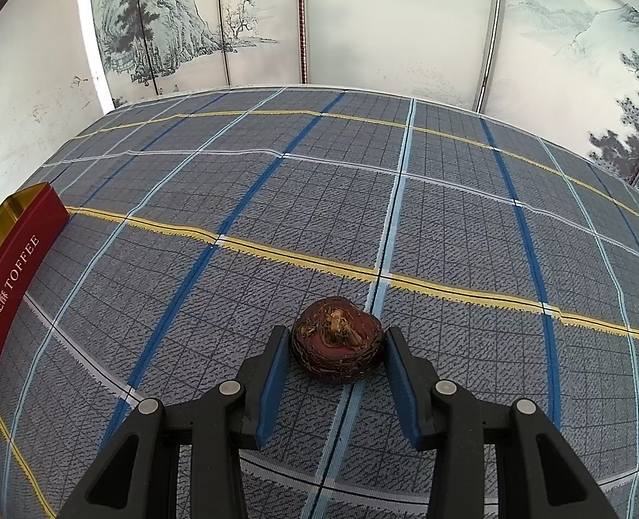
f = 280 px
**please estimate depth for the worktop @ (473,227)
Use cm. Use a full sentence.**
Relative to the camera, the worktop @ (473,227) sits at a depth of 17.2cm.

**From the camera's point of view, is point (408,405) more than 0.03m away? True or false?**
True.

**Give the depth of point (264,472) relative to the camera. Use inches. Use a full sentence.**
Measured from the camera, point (264,472) is 3.5in away.

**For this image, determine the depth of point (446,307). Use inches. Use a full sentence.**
The z-distance from the camera to point (446,307) is 5.3in.

